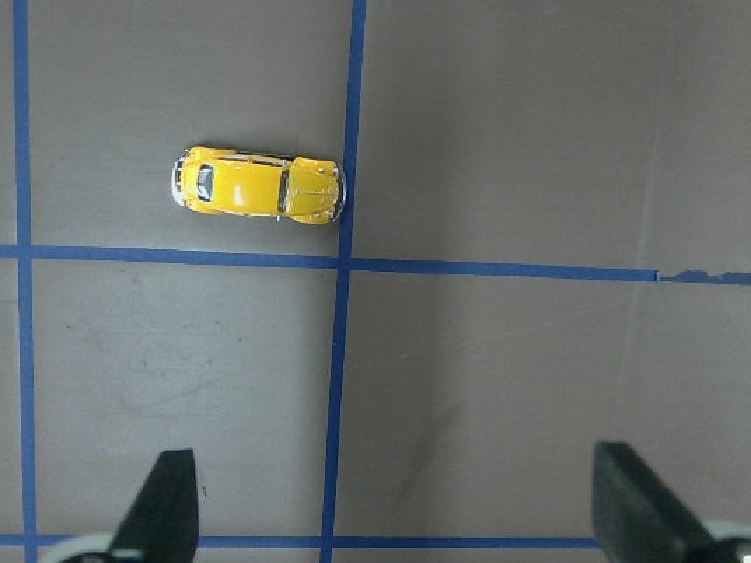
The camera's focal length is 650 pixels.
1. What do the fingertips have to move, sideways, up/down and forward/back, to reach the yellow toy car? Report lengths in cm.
10.3cm to the left, 5.7cm up and 30.1cm forward to reach the yellow toy car.
